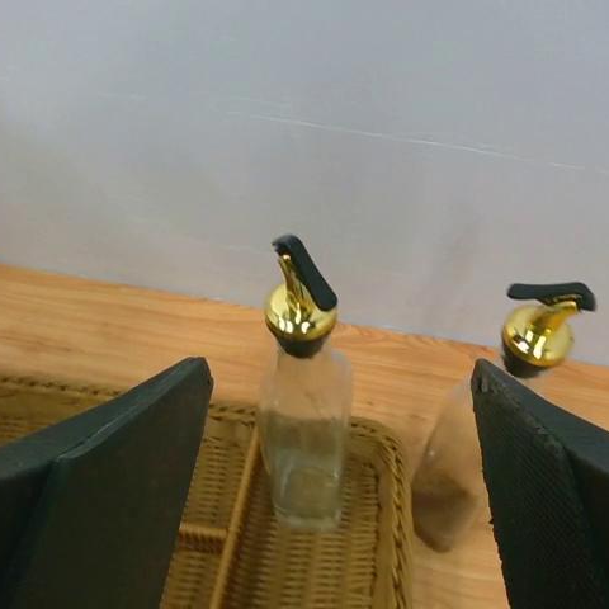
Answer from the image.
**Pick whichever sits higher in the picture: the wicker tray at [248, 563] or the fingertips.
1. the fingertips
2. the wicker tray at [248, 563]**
1

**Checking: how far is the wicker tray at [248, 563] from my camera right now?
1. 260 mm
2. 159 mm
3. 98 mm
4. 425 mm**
4

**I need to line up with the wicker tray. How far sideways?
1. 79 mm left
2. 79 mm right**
1

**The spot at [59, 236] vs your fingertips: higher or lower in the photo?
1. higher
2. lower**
1

